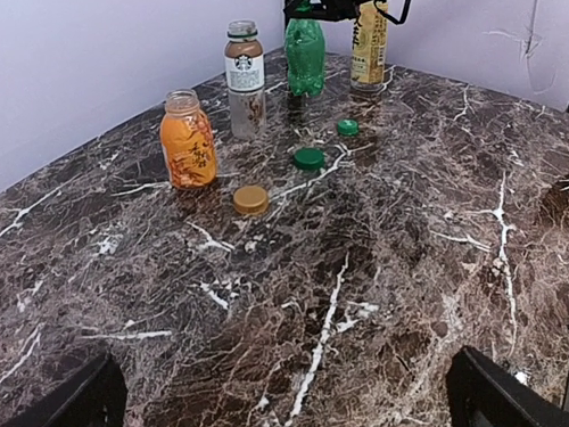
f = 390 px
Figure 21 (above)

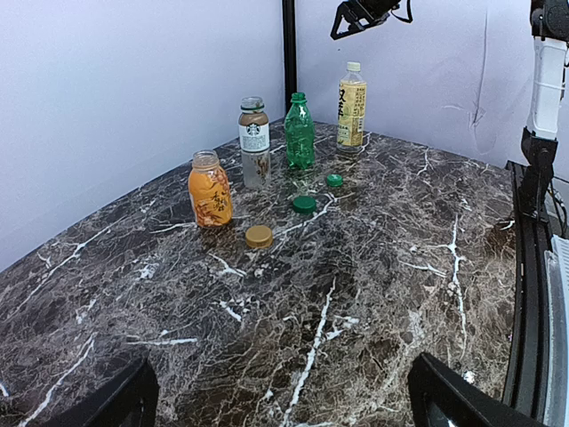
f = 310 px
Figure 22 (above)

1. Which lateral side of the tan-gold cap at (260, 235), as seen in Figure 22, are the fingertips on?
right
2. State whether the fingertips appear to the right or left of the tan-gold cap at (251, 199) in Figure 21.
right
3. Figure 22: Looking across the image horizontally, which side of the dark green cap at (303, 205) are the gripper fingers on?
left
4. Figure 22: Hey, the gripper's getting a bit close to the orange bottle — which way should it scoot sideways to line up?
left
